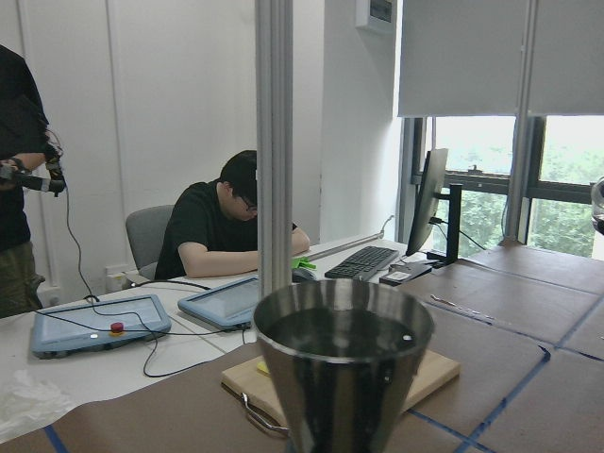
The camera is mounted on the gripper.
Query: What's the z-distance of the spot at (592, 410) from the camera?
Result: 25.8 in
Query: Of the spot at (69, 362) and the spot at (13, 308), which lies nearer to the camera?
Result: the spot at (69, 362)
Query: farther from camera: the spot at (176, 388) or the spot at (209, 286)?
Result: the spot at (209, 286)
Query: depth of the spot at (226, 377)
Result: 26.8 in
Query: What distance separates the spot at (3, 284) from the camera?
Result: 53.3 in
